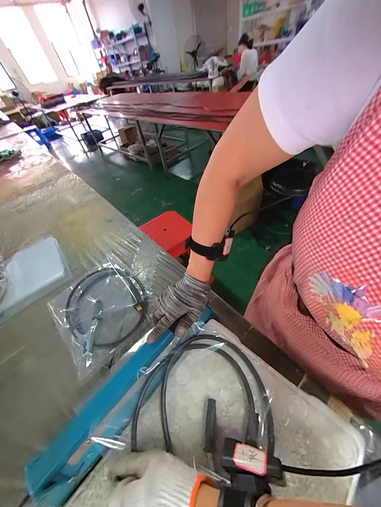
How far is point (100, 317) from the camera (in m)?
0.51
